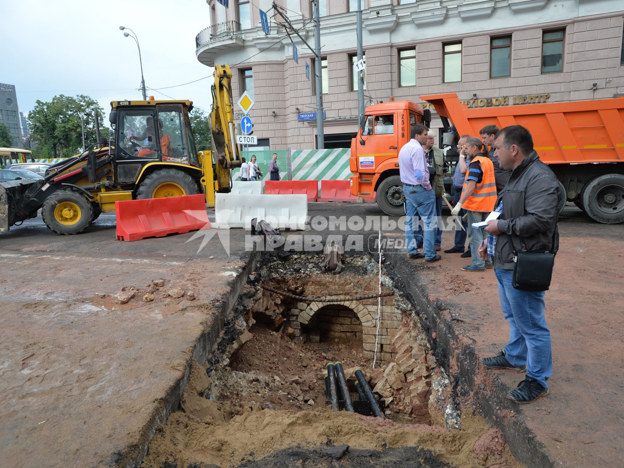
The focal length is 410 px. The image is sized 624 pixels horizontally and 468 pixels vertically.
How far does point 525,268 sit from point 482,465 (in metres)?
1.18

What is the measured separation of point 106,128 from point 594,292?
1973 inches

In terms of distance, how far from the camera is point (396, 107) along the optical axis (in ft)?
31.3

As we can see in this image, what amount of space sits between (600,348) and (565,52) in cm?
1718

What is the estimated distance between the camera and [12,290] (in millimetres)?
4921

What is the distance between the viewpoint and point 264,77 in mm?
20884

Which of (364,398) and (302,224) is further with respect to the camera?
(302,224)

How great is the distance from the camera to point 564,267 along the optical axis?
17.6 feet

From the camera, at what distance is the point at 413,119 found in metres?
9.84

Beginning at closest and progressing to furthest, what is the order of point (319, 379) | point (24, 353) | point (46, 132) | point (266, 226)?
1. point (24, 353)
2. point (319, 379)
3. point (266, 226)
4. point (46, 132)

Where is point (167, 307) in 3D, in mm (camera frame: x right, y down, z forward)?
(-1474, 750, 4272)

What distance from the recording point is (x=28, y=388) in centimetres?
279

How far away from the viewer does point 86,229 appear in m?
9.05

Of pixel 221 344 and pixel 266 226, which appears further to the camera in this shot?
pixel 266 226

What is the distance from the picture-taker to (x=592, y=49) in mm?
15713

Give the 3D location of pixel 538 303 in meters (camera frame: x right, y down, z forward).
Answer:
(1.37, 0.42, 2.47)

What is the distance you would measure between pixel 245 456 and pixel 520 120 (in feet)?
28.5

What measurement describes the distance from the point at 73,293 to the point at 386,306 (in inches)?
160

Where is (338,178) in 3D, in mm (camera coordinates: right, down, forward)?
(1052, -2162, 16028)

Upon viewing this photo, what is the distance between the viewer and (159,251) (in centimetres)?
687

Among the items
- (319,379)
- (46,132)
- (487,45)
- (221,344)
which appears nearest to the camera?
(221,344)

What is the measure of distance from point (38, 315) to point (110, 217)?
27.9 ft
